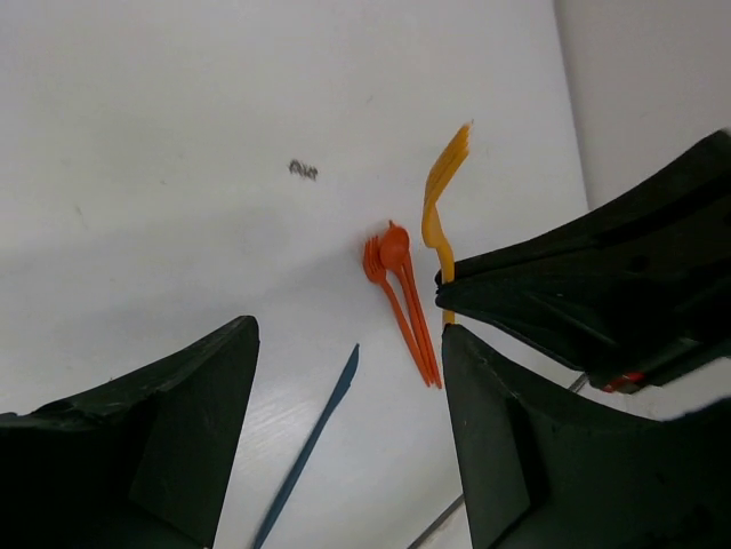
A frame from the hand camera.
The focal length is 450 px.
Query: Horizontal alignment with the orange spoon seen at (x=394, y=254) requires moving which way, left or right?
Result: right
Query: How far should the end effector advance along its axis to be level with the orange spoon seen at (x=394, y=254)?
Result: 0.218 m
